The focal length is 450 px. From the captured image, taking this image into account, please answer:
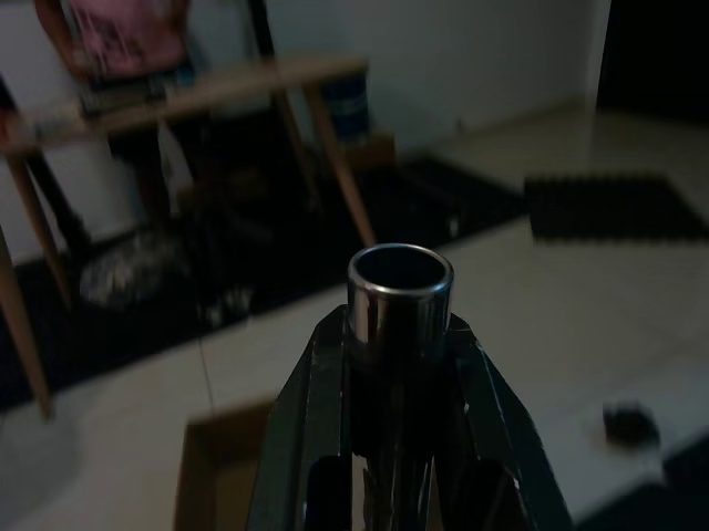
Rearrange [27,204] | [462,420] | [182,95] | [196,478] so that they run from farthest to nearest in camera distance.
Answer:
[27,204], [182,95], [196,478], [462,420]

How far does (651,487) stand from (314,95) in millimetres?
1011

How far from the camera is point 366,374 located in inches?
2.95

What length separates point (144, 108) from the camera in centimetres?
91.1

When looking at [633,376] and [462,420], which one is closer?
[462,420]

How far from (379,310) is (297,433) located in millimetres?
22

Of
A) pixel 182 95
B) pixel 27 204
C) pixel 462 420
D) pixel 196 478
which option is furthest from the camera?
pixel 27 204

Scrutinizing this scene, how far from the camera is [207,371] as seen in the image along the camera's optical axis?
1091 mm

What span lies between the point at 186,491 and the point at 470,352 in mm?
750

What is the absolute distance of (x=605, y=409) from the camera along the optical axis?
0.816m

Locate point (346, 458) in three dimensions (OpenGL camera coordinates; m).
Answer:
(-0.001, -0.027, -0.061)

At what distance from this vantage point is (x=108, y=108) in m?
0.894

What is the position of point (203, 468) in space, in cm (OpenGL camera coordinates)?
(-26.5, -36.3, -78.2)

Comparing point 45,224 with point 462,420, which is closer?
point 462,420

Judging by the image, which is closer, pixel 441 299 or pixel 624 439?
pixel 441 299

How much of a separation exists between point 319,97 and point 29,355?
0.892 m

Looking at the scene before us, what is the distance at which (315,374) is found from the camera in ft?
0.234

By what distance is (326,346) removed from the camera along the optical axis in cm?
7.7

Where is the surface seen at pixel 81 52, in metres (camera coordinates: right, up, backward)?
(-0.808, 0.639, -1.306)

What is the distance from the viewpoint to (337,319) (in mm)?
85

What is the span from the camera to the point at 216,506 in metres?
0.782

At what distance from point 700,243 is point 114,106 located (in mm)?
1486

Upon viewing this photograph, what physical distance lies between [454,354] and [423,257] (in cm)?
1.8
